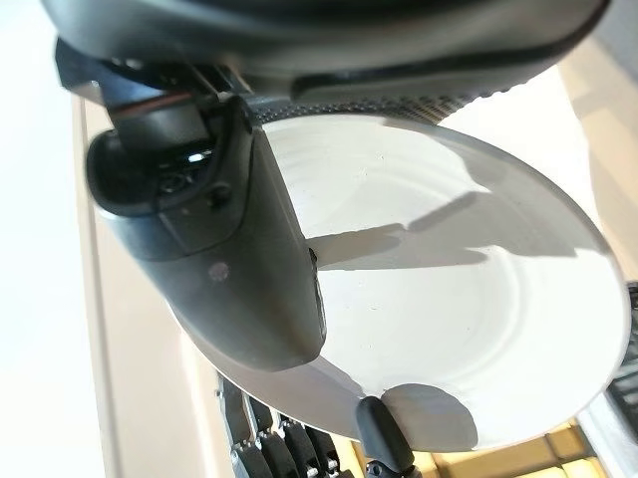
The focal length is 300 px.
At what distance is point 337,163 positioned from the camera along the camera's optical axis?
0.344 ft

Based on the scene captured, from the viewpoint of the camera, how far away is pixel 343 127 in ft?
0.288

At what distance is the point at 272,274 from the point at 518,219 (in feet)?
0.235

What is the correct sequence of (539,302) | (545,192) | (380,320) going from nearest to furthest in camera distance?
(545,192)
(539,302)
(380,320)

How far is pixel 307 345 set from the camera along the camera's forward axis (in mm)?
85

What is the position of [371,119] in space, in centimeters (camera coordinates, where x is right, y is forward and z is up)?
(1.4, 7.7, 3.3)

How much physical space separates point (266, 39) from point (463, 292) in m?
0.114

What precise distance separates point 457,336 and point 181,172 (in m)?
0.132

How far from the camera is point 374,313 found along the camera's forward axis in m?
0.146

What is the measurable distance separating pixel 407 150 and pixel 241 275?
57 mm

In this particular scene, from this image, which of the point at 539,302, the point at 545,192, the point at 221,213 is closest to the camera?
the point at 221,213

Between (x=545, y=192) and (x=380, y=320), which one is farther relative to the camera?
(x=380, y=320)

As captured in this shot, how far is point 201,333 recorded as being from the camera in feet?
0.230

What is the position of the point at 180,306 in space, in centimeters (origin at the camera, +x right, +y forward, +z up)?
(-2.9, 6.3, -1.2)

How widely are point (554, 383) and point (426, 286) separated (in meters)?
0.058

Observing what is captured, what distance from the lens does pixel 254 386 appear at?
17.6cm

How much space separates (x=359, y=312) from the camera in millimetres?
150

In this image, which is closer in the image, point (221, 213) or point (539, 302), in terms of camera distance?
point (221, 213)

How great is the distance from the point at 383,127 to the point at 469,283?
0.073 m

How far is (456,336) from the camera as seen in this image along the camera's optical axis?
0.137 m

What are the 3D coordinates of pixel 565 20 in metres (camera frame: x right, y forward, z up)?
(0.036, 0.044, 0.033)

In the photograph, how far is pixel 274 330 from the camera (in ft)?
0.242

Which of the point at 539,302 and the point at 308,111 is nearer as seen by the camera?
the point at 308,111
